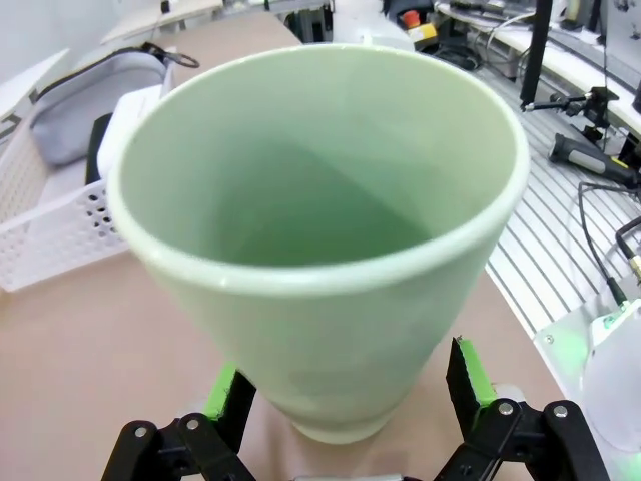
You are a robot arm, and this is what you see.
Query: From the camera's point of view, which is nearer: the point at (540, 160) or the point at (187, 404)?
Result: the point at (187, 404)
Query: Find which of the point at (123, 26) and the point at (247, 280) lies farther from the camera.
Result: the point at (123, 26)
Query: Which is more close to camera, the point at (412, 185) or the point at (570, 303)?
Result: the point at (412, 185)
